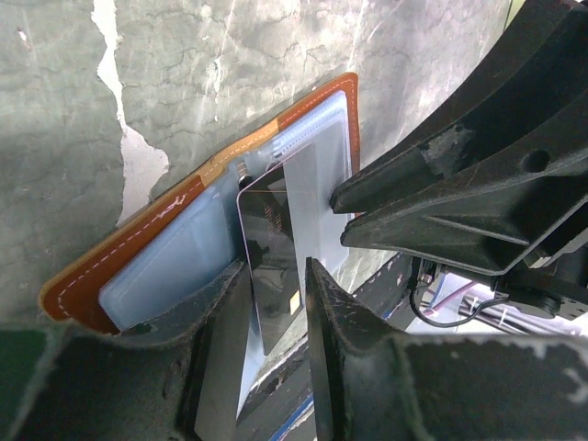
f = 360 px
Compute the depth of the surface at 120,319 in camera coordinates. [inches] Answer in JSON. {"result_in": 4.3}
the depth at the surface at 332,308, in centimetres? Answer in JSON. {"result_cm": 9.0}
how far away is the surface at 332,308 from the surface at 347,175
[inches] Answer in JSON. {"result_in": 4.6}
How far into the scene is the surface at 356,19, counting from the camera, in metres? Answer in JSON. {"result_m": 0.176}
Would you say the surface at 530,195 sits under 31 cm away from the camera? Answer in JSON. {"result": true}
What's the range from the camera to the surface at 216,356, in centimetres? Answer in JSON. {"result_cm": 7.7}
